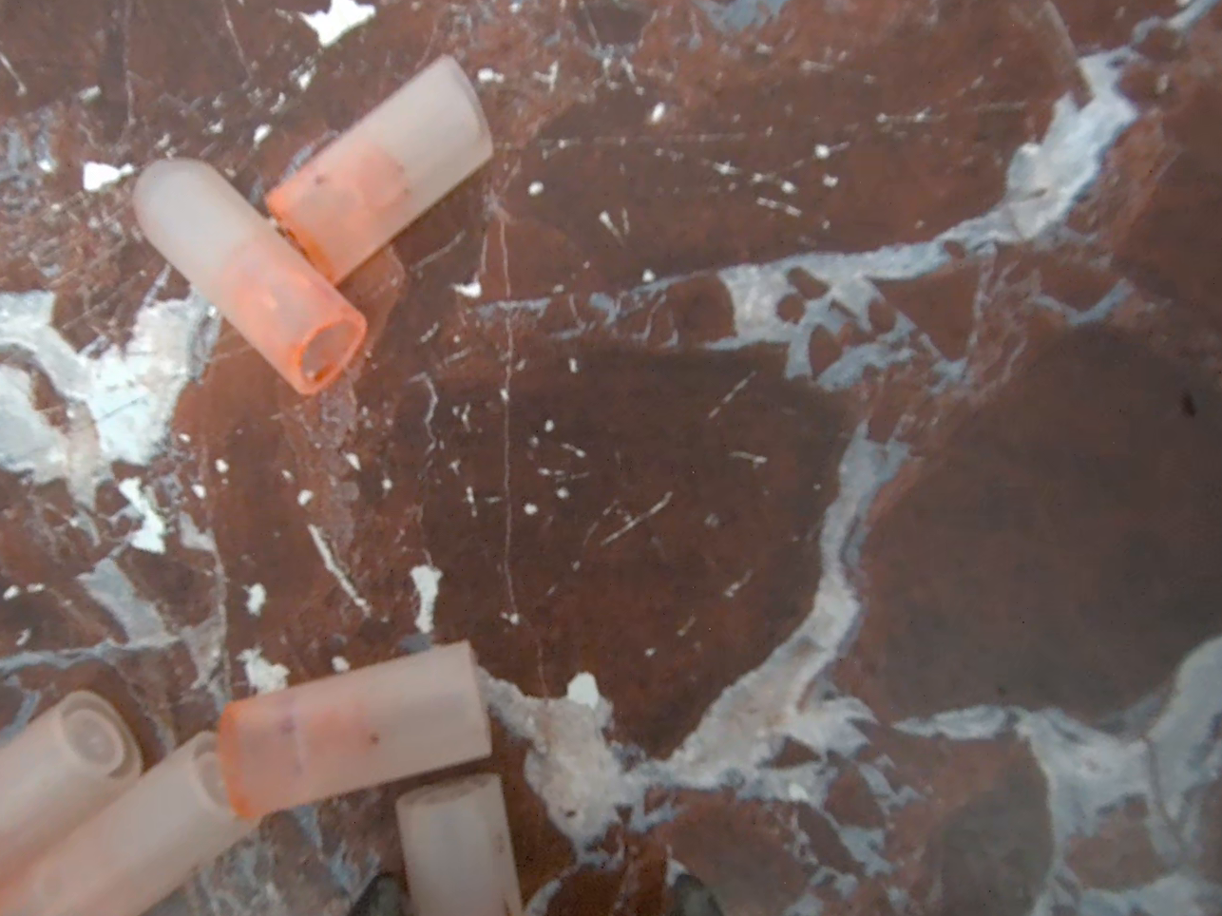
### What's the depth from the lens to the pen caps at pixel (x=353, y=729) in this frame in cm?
Around 8.8 centimeters.

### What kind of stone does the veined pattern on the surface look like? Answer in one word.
Marble

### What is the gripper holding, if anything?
Nothing that can be seen

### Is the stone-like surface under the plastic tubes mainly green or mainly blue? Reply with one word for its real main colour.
Brown

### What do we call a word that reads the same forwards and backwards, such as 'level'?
A word that reads the same in both directions is called a palindrome.

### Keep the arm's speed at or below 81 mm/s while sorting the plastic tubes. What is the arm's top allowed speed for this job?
The arm may move at no more than 81 mm/s.

